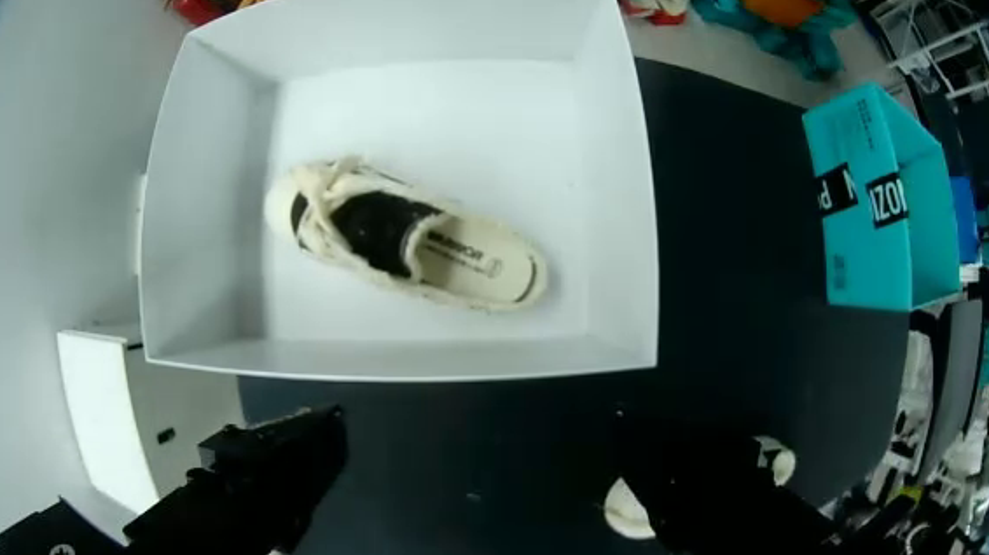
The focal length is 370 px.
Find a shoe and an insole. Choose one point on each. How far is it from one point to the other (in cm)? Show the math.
Shoe: at (359, 220), depth: about 28.2 cm
Insole: at (469, 257), depth: about 31.3 cm
Gap across the image: about 9.2 cm
Depth gap = 31.3 - 28.2 = 3.1 cm
Total distance = sqrt(gap across the image^2 + depth gap^2) = sqrt(9.2^2 + 3.1^2) = 9.7 cm
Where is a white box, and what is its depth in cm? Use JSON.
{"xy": [479, 82], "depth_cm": 33.9}
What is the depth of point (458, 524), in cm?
34.6
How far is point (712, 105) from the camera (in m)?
0.346
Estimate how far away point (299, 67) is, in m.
0.314
